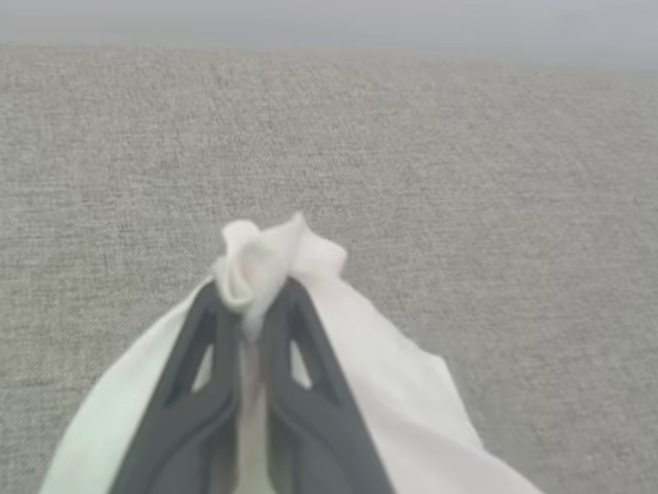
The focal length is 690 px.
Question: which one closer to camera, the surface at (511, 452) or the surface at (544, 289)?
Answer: surface at (511, 452)

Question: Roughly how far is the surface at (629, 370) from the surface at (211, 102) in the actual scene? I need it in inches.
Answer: 6.3

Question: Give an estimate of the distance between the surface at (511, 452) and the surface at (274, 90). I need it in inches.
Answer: 6.0

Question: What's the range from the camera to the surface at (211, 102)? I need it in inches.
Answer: 9.5

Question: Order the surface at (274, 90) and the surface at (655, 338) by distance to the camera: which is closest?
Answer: surface at (655, 338)

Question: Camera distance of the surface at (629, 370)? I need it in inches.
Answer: 8.1

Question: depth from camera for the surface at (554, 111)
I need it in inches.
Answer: 11.5

